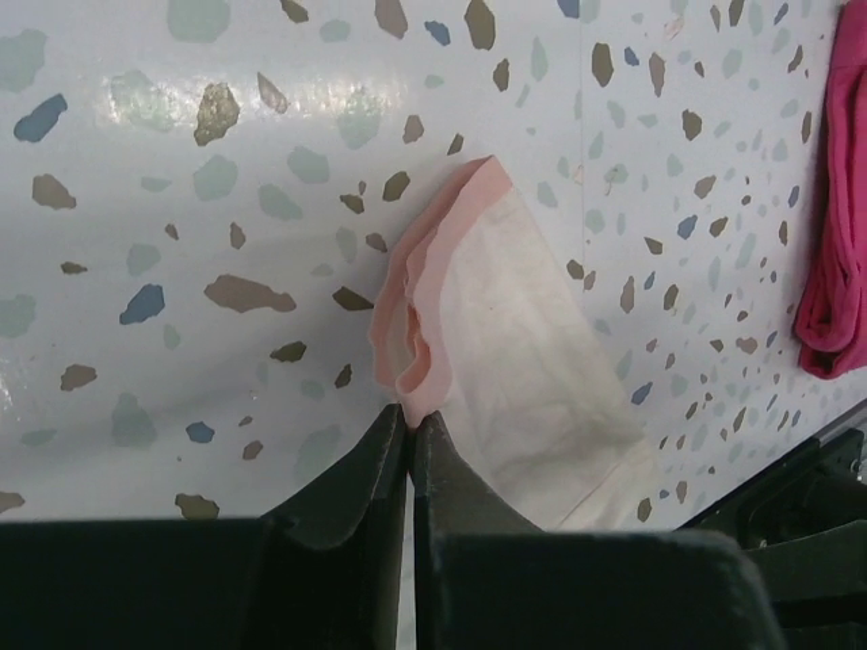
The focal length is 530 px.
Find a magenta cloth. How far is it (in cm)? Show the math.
Position in the image: (833, 230)
Edge pixels: (829, 65), (829, 378)
Size in the image = 378 − 65 = 313 px
Actual size ≈ 22.7 cm
Distance = focal length × actual size ÷ size in the image = 530 × 22.7 ÷ 313 = 38.4 cm
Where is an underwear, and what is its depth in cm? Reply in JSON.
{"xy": [508, 366], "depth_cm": 25.0}
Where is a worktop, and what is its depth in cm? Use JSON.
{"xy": [203, 203], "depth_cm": 17.1}
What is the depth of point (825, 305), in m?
0.392
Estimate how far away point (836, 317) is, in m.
0.377
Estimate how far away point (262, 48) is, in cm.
17.0
